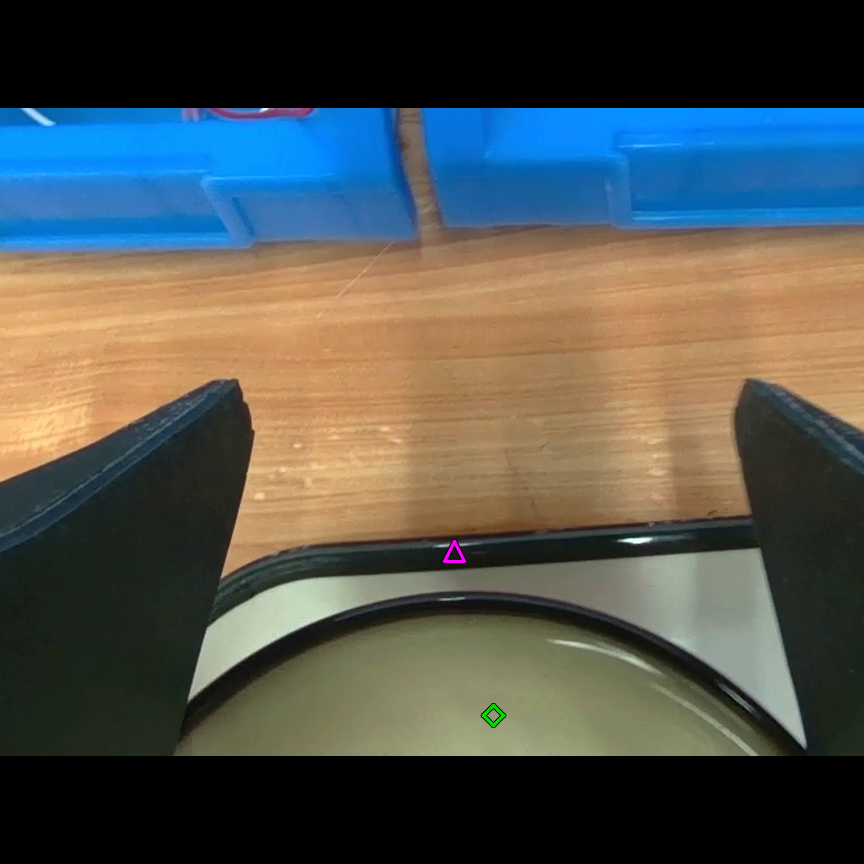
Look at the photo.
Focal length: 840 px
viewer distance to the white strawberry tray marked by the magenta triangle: 186 millimetres
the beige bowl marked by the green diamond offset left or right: right: 1 millimetre
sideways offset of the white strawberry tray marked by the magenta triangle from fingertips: left: 8 millimetres
